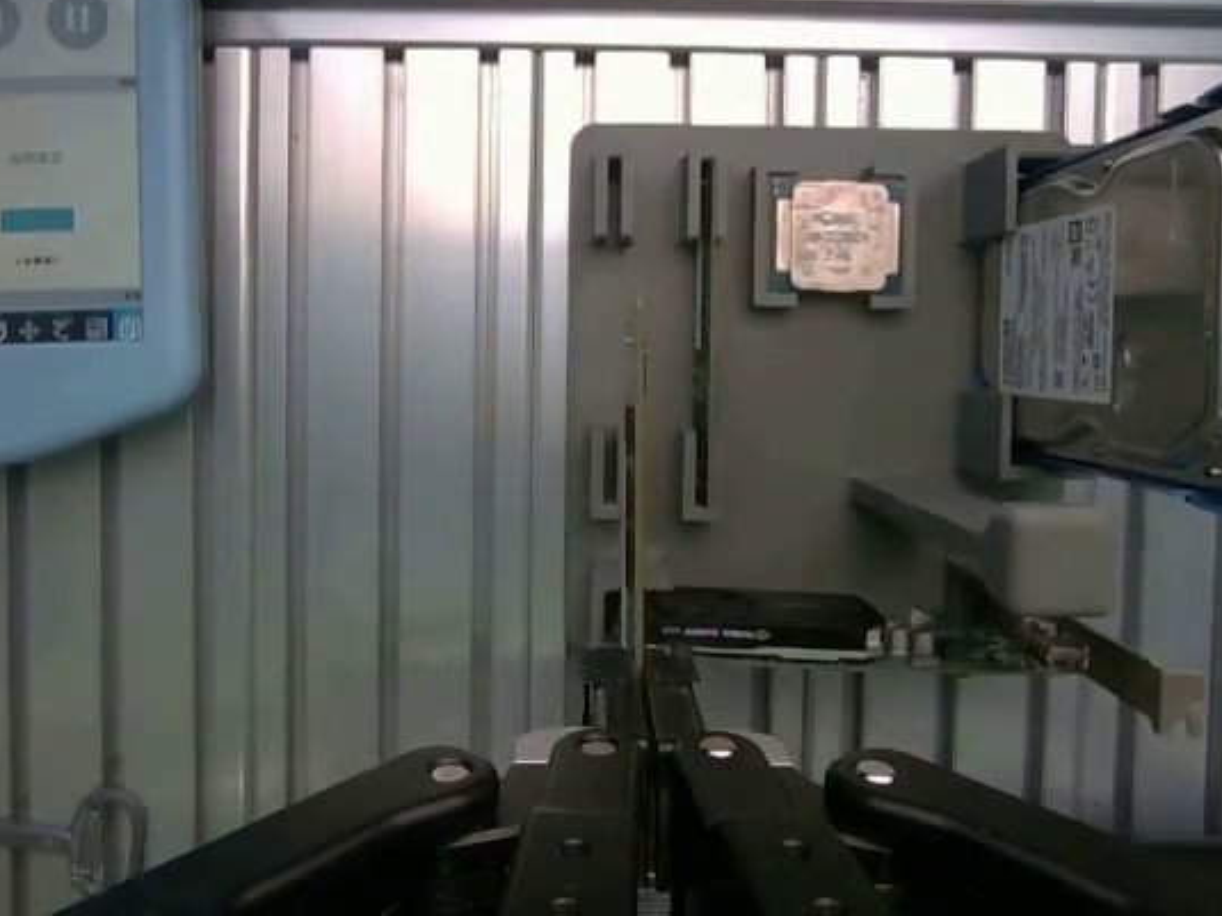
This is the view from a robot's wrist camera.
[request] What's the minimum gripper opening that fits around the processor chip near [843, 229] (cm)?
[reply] 4.8cm
